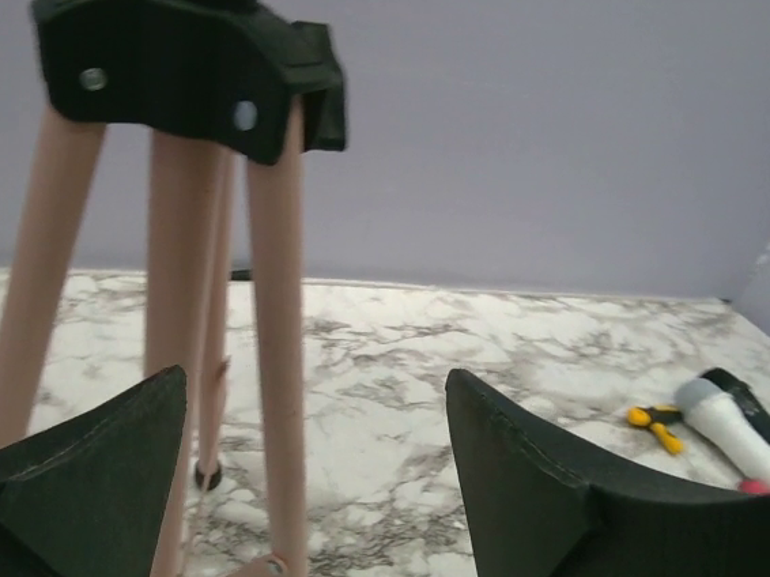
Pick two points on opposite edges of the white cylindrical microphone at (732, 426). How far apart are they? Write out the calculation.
True size ~ 4.0 cm
Endpoints: (715, 445), (743, 415)
Size in the image = sqrt((743 - 715)**2 + (445 - 415)**2) = 41 px
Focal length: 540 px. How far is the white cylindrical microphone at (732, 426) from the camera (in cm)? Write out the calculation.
Depth = focal length * true size / size in the image = 540 * 4.0 / 41 = 52.7 cm
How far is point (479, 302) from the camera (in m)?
0.67
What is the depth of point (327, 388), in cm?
48.4
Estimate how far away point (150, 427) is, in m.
0.12
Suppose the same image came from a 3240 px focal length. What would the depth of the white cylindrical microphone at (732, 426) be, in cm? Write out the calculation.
Depth = focal length * true size / size in the image = 3240 * 4.0 / 41 = 316.1 cm
